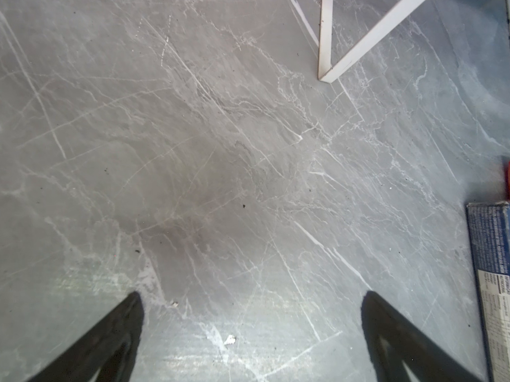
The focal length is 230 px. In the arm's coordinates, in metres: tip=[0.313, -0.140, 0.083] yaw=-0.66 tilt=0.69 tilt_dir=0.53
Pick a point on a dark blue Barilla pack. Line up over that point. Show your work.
Dark blue Barilla pack: at (504, 227)
Spot straight below the gripper: (221, 269)
Gap right in the image ≈ 0.253 m
Gap up in the image ≈ 0.025 m
Image right, in the arm's axes = (cos(yaw), sin(yaw)) = (cos(-0.66), sin(-0.66)) = (0.790, -0.613)
Image up, in the arm's axes = (-sin(yaw), cos(yaw)) = (0.613, 0.790)
Move = gap right * image right + gap up * image up = 0.253 * (0.790, -0.613) + 0.025 * (0.613, 0.790) = (0.215, -0.135) m
Goal = tip + move = (0.313, -0.140) + (0.215, -0.135) = (0.528, -0.275) m
Distance to move = sqrt(0.215^2 + (-0.135)^2) = 0.254 m
Already lined up (within 0.02 m)? 0.254 >= 0.02, so no
